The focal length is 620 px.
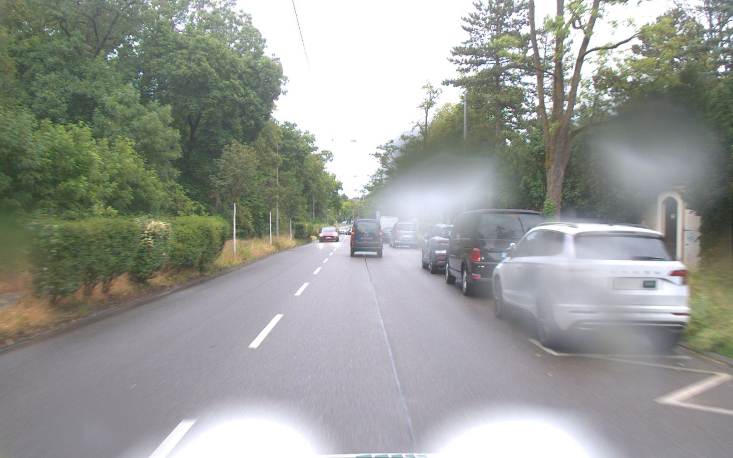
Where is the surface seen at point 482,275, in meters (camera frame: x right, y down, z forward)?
(2.44, 1.06, 13.69)

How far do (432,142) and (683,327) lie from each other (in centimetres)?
5490

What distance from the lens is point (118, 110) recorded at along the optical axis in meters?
32.8

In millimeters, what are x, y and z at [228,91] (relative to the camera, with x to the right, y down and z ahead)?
(-9935, -8763, 42374)

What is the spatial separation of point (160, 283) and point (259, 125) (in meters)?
31.5

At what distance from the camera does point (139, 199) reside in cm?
2975

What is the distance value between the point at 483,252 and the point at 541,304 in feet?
16.9

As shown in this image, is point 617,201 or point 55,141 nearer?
point 617,201

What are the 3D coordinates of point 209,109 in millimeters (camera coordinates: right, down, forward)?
(-11011, -7441, 41698)

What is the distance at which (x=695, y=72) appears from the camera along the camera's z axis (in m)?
19.4

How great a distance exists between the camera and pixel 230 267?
2297 centimetres

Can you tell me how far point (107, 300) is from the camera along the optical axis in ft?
39.4

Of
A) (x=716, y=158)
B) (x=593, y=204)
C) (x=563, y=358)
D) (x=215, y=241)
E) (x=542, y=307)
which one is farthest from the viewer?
(x=593, y=204)

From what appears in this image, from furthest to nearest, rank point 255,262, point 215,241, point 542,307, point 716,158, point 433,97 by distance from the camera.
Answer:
point 433,97
point 255,262
point 215,241
point 716,158
point 542,307

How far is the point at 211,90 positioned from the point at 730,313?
38.8 m

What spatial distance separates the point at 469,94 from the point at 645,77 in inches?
1296

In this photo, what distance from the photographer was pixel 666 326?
7.64 metres

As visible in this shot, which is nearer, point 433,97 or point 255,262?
point 255,262

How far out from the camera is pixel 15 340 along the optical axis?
328 inches

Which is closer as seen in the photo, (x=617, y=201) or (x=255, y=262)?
(x=617, y=201)

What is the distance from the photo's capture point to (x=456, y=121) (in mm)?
52633

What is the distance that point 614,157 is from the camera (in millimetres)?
20116

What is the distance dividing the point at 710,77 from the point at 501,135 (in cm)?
2060
